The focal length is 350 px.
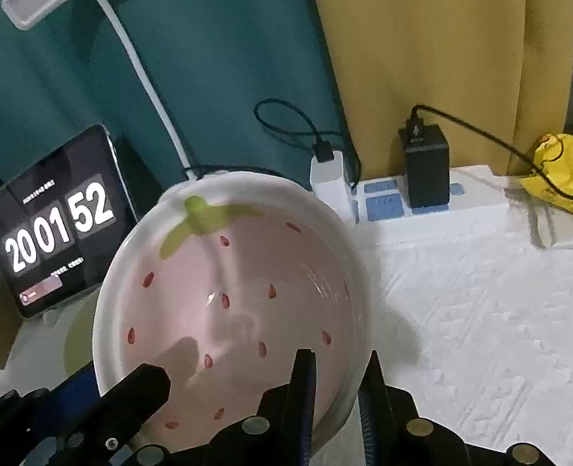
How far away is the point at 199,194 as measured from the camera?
15.1 cm

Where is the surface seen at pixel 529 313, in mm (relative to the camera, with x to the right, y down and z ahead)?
(185, 59, 213)

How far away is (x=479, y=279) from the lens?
9.87 inches

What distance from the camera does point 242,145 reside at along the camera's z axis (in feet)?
1.15

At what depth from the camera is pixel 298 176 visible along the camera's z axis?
378 mm

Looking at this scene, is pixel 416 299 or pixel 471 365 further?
pixel 416 299

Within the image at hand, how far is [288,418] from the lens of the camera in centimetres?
7.8

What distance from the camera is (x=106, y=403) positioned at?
0.10 meters

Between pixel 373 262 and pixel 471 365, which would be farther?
pixel 373 262

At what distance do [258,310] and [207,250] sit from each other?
0.04 meters

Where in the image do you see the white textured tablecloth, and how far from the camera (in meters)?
(537, 351), 0.190 meters

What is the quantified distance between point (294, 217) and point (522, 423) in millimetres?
197

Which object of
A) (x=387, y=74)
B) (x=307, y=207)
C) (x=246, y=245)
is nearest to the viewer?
(x=307, y=207)

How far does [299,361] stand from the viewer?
0.347 ft

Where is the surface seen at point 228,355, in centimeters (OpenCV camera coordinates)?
(-3.0, 5.9, 16.2)

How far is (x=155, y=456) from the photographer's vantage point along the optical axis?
64 mm

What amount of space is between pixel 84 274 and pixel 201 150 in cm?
21.1

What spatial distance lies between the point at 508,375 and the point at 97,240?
16.90 inches
